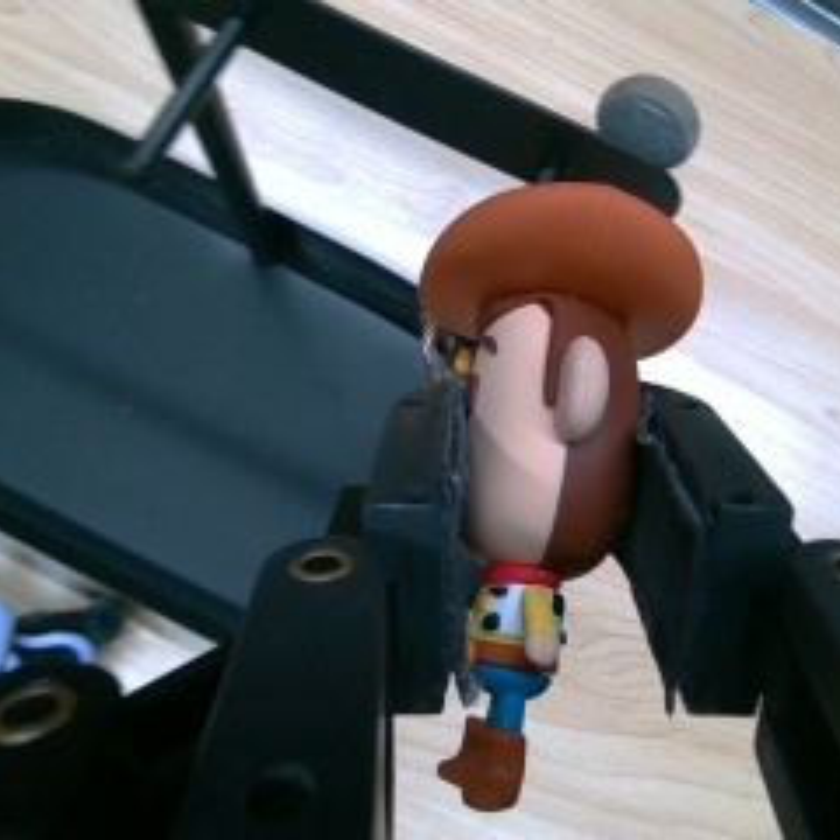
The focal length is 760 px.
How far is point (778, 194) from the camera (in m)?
0.356
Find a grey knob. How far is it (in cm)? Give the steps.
Position in the image: (649, 117)
Edge pixels: (606, 95), (696, 141)
Size in the image = sqrt((696 - 606)**2 + (141 - 95)**2) = 101 px
Real size ~ 4.8 cm
Distance = focal length * real size / size in the image = 760 * 4.8 / 101 = 36.1 cm
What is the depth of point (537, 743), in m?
0.305
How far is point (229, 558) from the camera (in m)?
0.305
